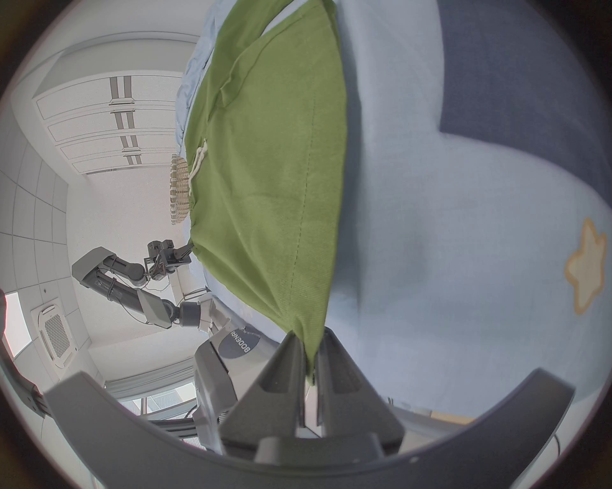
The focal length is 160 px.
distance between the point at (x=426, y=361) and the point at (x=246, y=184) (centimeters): 19.2
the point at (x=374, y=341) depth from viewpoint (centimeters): 9.4
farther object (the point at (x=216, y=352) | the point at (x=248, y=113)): point at (x=216, y=352)
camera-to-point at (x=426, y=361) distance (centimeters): 6.9
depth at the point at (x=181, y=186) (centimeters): 44.5
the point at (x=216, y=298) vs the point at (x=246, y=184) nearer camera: point at (x=246, y=184)
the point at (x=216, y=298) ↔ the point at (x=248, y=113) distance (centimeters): 45.0
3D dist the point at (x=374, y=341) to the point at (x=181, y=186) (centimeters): 62.6
